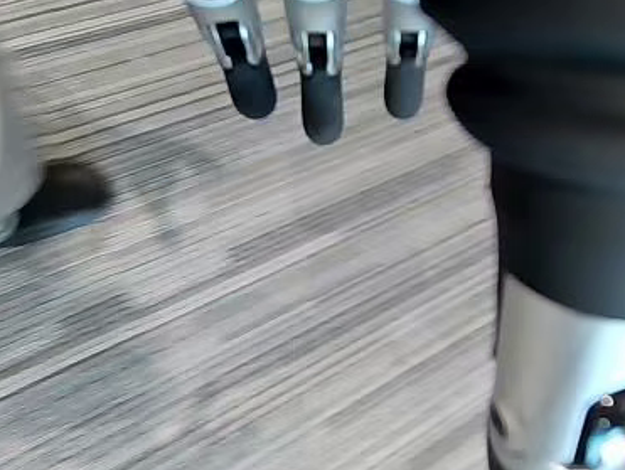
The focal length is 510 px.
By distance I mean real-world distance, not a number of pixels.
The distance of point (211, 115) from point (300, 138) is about 10.1 cm.
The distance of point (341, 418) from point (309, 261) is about 20.6 cm.
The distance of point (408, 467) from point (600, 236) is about 71.9 cm.
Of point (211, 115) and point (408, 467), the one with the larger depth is point (408, 467).
